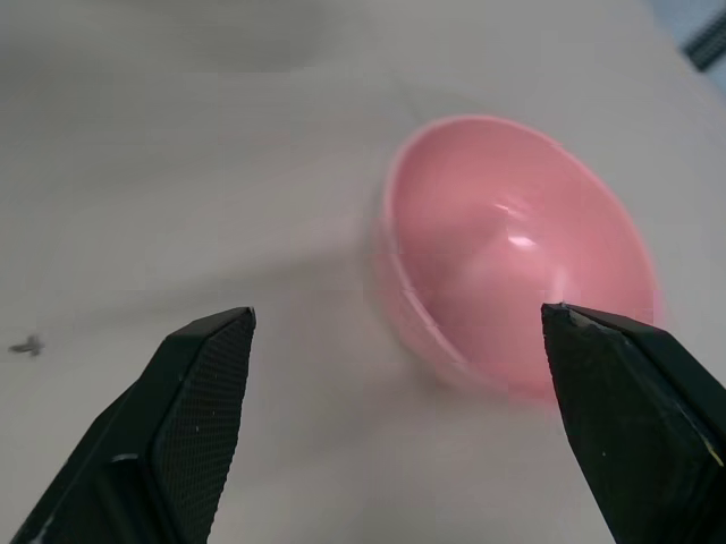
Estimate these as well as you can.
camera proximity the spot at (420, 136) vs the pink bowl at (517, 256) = The spot at (420, 136).
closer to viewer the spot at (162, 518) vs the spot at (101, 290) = The spot at (162, 518).
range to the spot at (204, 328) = 8.3cm.
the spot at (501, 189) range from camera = 25.2cm.
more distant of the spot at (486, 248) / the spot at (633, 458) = The spot at (486, 248).
